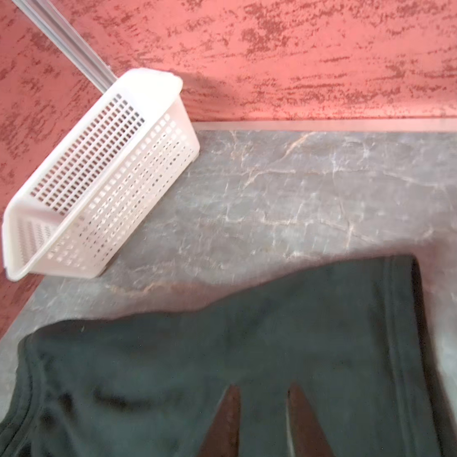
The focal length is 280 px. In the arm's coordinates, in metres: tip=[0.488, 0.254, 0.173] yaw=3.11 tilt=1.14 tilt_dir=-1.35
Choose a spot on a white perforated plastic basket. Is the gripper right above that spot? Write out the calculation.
White perforated plastic basket: at (109, 170)
Spot straight below the gripper: (352, 426)
Offset right in the picture ~ -0.241 m
Offset up in the picture ~ 0.276 m
Picture right, in the arm's axes = (cos(yaw), sin(yaw)) = (cos(3.11), sin(3.11)) = (-1.000, 0.032)
Picture up, in the arm's axes = (-sin(yaw), cos(yaw)) = (-0.032, -1.000)
Move = offset right * picture right + offset up * picture up = -0.241 * (-1.000, 0.032) + 0.276 * (-0.032, -1.000) = (0.232, -0.284) m
Goal = tip + move = (0.488, 0.254) + (0.232, -0.284) = (0.720, -0.030) m
Length of the move = sqrt(0.232**2 + (-0.284)**2) = 0.367 m
Lined up (within 0.02 m)? 0.367 >= 0.02, so no
